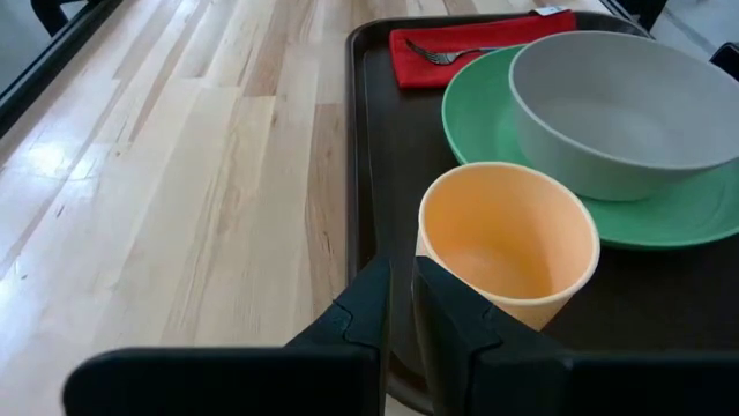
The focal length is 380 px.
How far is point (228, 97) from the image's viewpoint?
0.416 metres

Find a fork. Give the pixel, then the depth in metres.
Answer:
[446, 57], 0.435 metres

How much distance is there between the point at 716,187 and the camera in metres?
0.289

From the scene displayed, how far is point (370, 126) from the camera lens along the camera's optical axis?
14.73 inches

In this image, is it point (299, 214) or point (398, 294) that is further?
point (299, 214)

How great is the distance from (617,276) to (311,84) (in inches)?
13.84

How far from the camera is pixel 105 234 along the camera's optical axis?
0.988 ft

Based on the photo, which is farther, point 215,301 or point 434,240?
point 215,301

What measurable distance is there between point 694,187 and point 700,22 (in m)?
2.823

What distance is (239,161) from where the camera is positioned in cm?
35.2

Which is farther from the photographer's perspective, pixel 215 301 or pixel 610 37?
pixel 610 37

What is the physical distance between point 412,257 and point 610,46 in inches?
10.34

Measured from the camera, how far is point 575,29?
46.9 centimetres

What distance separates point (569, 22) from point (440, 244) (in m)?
0.402

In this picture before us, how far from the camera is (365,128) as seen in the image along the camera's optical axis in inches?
14.54

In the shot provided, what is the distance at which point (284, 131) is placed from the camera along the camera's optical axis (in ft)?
1.237

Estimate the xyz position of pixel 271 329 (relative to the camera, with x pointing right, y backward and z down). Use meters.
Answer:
(-0.067, -0.249, 0.079)

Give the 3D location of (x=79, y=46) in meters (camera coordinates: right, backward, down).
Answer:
(-0.389, -0.490, -0.218)
